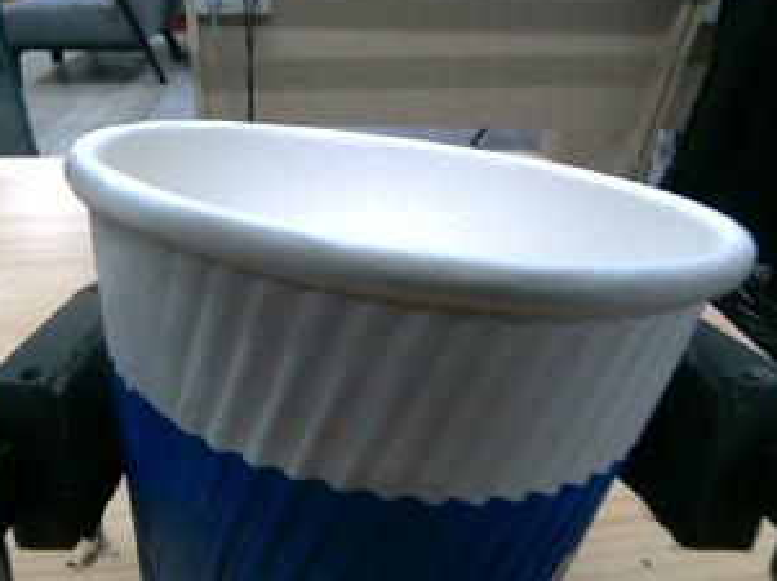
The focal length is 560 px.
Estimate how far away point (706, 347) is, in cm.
7.1
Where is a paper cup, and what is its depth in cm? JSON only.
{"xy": [401, 352], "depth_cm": 4.7}
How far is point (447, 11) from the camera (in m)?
1.31
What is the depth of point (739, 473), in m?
0.07
